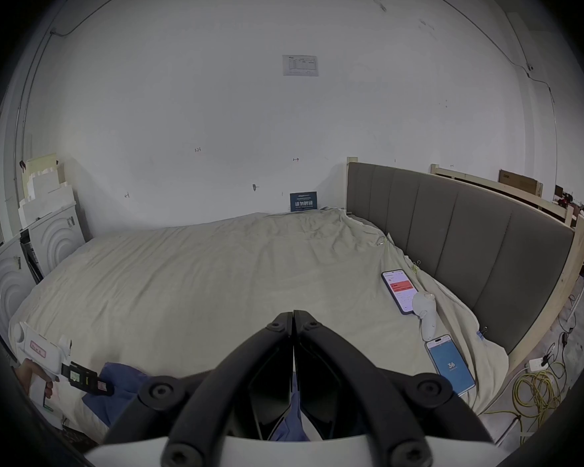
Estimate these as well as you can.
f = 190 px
Query: Pick the farther one: the spot at pixel column 217, row 299 or the spot at pixel column 348, row 190.
Result: The spot at pixel column 348, row 190.
Query: how far is the spot at pixel column 194, row 344 from the spot at pixel column 348, row 190 in real life
Result: 107.3 centimeters.
Query: Under 81 centimeters from the camera, the spot at pixel column 390, row 108? True or false?
Result: False.
Query: Along the viewing direction, how far away is the spot at pixel column 426, row 99?
Result: 99.9 centimeters.
Query: Estimate the camera's range to the spot at pixel column 194, row 344.
Result: 34.9 centimeters.
Query: What's the depth to the spot at pixel column 352, row 291?
Result: 48.3 centimeters.
Query: Straight-line distance, the spot at pixel column 426, row 99 to the spot at pixel column 217, row 299?
Result: 187.1 centimeters.
